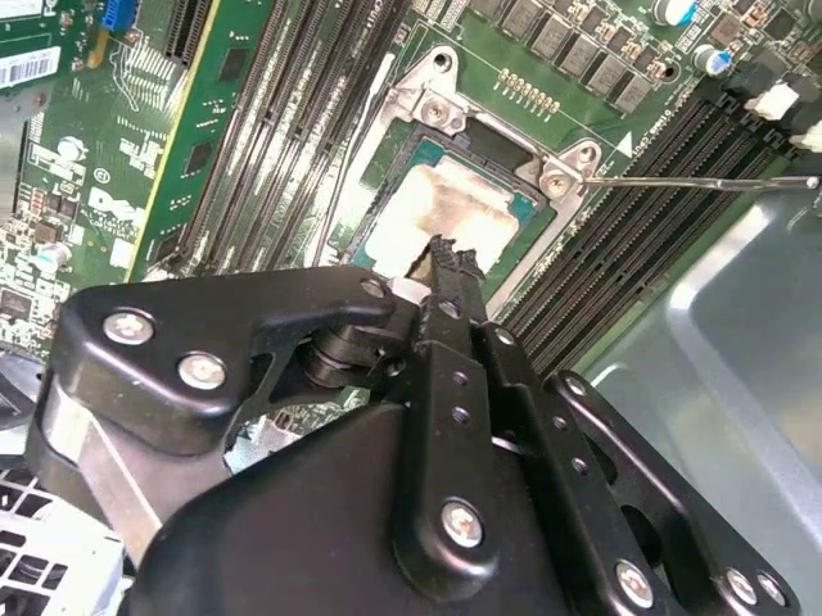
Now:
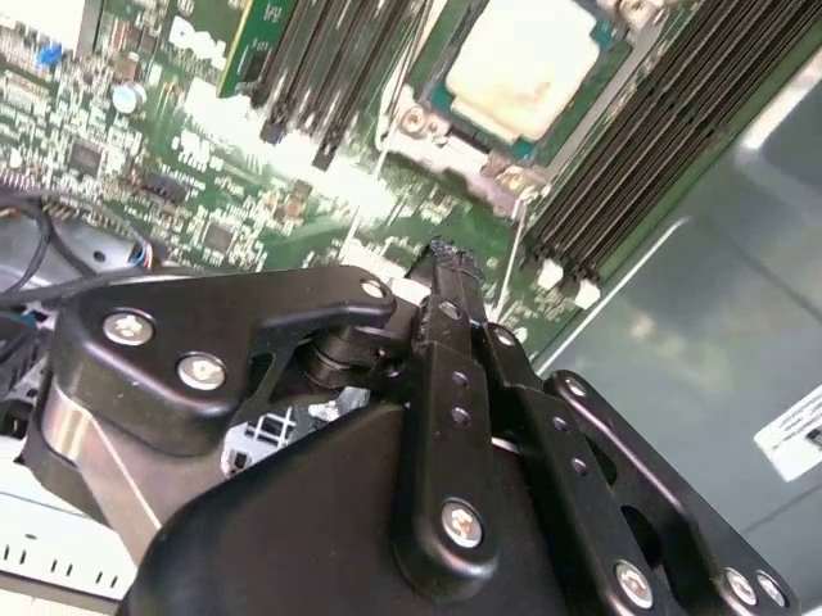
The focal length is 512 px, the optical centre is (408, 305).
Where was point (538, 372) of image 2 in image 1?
hidden
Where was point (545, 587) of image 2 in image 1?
on the gripper
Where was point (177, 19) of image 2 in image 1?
[94, 189]
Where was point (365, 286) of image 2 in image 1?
on the gripper
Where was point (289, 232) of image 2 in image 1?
hidden
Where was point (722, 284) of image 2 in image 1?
hidden
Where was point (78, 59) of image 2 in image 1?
[1, 223]
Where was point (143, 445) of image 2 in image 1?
on the gripper
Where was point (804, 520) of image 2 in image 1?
out of view
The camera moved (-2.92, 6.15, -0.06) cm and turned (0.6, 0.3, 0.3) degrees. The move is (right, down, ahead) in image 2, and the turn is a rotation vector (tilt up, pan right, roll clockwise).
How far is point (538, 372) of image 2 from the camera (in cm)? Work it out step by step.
Same point in image 1: hidden, so can't triangulate
Depth by eye ≈ 25.5 cm
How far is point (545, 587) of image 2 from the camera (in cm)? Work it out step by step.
Same point in image 1: it moves with the camera, so can't triangulate
Depth by eye ≈ 6.8 cm
